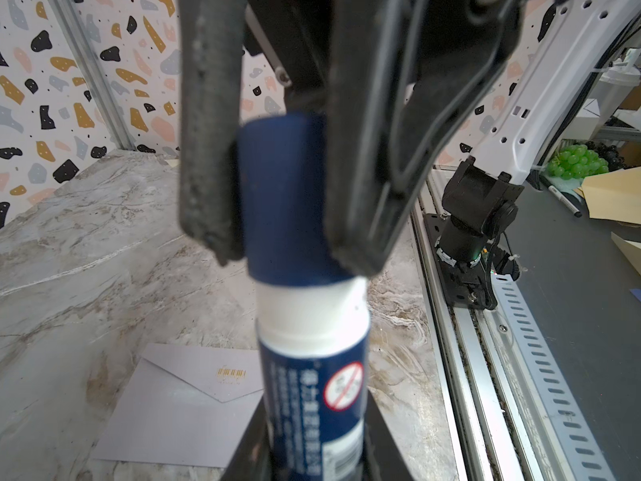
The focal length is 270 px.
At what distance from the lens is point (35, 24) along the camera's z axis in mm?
515

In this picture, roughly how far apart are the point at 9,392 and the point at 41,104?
0.517m

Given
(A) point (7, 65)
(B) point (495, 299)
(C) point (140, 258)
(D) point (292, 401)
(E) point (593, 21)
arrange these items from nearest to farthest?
(D) point (292, 401)
(E) point (593, 21)
(B) point (495, 299)
(C) point (140, 258)
(A) point (7, 65)

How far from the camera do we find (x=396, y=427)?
0.272 meters

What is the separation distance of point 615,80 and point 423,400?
2.743 feet

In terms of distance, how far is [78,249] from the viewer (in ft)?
1.410

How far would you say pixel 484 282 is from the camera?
401 millimetres

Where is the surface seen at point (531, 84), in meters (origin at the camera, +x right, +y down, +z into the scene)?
(0.235, -0.161, 0.307)

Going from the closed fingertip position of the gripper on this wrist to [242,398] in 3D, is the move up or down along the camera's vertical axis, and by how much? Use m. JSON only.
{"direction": "down", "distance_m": 0.105}

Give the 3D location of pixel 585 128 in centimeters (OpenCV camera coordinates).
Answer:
(61.2, -24.0, 63.2)

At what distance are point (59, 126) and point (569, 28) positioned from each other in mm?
843

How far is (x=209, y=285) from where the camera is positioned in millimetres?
390

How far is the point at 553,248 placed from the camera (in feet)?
1.578

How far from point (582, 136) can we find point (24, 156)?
117.8 cm

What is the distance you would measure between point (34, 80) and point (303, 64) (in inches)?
28.61

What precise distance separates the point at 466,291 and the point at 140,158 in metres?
0.732

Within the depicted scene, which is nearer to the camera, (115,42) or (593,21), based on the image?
(593,21)

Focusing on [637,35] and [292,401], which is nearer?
[292,401]

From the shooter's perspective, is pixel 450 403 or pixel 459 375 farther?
pixel 459 375

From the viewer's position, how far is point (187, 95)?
0.153ft

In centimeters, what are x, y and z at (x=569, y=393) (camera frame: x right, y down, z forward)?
(29.0, 16.6, 30.4)

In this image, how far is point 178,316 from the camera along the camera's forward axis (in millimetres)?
353

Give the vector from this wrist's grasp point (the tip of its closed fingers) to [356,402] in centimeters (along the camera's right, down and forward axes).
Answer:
(0.8, -2.3, -3.6)

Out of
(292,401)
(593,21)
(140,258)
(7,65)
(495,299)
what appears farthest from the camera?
(7,65)

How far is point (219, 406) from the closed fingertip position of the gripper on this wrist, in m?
0.241

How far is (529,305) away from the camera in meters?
0.389

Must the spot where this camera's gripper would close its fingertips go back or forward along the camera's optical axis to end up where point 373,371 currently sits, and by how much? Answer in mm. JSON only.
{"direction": "forward", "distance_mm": 222}
